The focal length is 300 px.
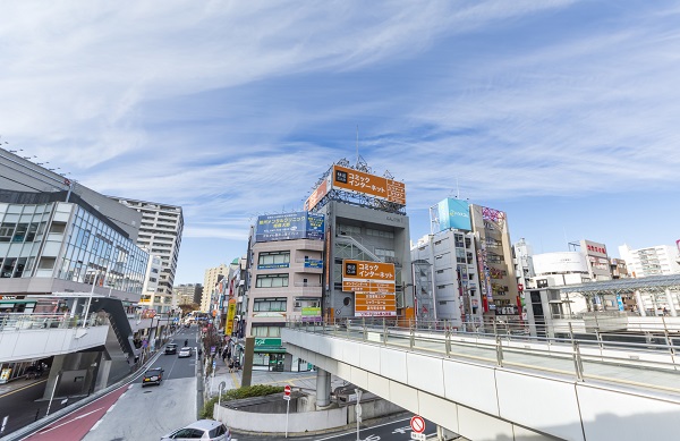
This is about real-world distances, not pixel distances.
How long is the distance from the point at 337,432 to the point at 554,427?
16.6 meters

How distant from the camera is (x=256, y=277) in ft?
137

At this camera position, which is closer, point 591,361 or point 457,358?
point 591,361

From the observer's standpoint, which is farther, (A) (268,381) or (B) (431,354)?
(A) (268,381)

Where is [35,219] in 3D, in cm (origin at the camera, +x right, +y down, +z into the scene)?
(-3351, -12, 3319)

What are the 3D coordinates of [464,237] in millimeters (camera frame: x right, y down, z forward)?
(24385, 3340, 59219)

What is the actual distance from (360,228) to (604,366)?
40.9 metres

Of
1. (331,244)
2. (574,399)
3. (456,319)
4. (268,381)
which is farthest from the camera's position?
(456,319)

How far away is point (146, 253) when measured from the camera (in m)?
66.1

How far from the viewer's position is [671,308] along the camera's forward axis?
143 feet

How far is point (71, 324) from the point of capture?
21922 millimetres

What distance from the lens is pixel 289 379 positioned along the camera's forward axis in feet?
109

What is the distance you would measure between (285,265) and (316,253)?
466 cm

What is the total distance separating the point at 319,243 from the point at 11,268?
33109 mm

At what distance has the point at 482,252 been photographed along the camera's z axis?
5997 centimetres

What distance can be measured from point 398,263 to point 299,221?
1764cm

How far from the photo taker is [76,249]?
35375 millimetres

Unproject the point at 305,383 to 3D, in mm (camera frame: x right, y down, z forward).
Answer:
(-3547, 16745, 30922)

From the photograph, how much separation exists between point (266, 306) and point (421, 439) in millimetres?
32214

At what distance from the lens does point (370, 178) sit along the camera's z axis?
155ft

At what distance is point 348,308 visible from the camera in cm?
4222

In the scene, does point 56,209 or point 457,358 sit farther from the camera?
point 56,209

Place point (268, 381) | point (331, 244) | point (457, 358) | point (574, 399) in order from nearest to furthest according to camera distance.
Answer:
1. point (574, 399)
2. point (457, 358)
3. point (268, 381)
4. point (331, 244)
